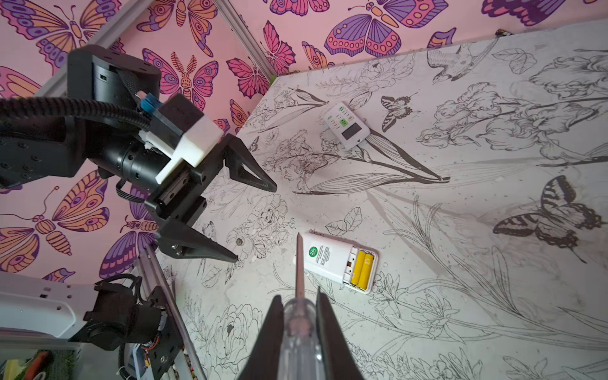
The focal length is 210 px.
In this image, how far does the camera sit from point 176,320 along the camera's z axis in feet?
1.498

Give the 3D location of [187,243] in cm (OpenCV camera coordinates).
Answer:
(-10.6, 5.3, 20.5)

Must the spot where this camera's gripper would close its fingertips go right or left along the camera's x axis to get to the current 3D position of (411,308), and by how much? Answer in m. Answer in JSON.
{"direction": "right", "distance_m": 0.133}

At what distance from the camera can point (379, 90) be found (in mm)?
467

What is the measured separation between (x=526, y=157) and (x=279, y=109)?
570 mm

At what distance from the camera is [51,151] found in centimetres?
20.6

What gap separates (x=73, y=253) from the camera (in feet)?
1.928

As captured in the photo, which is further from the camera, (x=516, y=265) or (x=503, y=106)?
(x=503, y=106)

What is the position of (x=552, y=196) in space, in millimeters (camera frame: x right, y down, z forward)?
(277, 12, 233)

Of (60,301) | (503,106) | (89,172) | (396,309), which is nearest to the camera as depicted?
(396,309)

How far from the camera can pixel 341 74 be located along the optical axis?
0.580 metres

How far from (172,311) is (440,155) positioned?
603 millimetres

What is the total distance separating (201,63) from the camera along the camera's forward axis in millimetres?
699

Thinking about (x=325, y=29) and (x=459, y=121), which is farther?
(x=325, y=29)

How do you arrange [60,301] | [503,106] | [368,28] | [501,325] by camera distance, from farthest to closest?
[368,28] > [60,301] > [503,106] > [501,325]

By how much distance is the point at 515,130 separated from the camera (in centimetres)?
28.4

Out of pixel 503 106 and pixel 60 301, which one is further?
pixel 60 301

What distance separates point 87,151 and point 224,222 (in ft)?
1.072

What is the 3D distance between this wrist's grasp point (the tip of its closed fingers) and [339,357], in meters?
0.040

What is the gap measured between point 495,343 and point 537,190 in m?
0.164

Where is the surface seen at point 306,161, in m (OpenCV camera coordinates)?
(0.018, -0.049, 0.482)

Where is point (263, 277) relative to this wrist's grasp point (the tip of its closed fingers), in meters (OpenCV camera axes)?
(-0.062, 0.107, 0.296)

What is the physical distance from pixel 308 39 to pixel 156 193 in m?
0.624

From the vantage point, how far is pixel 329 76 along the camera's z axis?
60.9 cm

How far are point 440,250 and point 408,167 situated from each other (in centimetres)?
12.6

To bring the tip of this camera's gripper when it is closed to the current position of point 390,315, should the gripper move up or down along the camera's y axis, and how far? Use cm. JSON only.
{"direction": "down", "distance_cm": 9.7}

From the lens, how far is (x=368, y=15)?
49.5 centimetres
